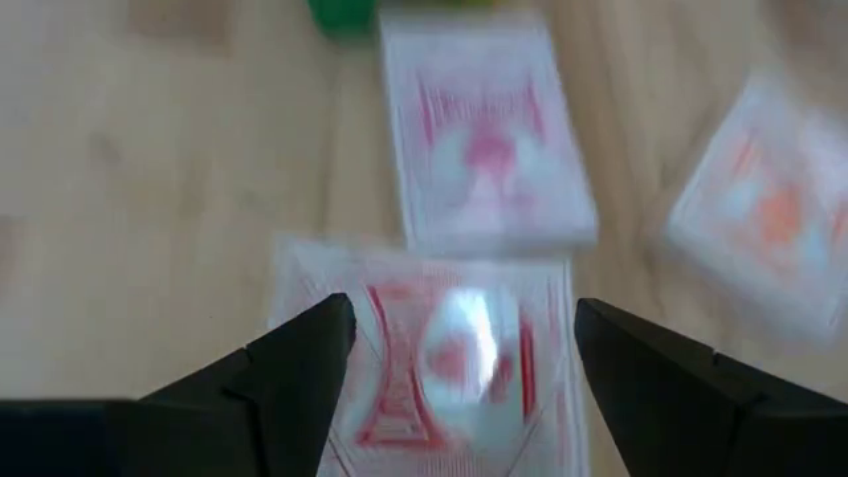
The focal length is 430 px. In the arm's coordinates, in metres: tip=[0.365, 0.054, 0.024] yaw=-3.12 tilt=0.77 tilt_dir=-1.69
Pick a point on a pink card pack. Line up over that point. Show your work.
Pink card pack: pixel (496, 196)
Going straight down, the gripper lands at: (452, 328)
Offset right in the image ≈ 0.016 m
Offset up in the image ≈ 0.045 m
Image right, in the arm's axes = (cos(yaw), sin(yaw)) = (cos(-3.12), sin(-3.12)) = (-1.000, -0.022)
Image up, in the arm's axes = (-sin(yaw), cos(yaw)) = (0.022, -1.000)
Move = offset right × image right + offset up × image up = 0.016 × (-1.000, -0.022) + 0.045 × (0.022, -1.000) = (-0.015, -0.045) m
New position = tip + move = (0.365, 0.054) + (-0.015, -0.045) = (0.350, 0.009) m
Distance to move = √((-0.015)² + (-0.045)²) = 0.047 m
Lined up already (within 0.02 m)? 0.047 ≥ 0.02, so no
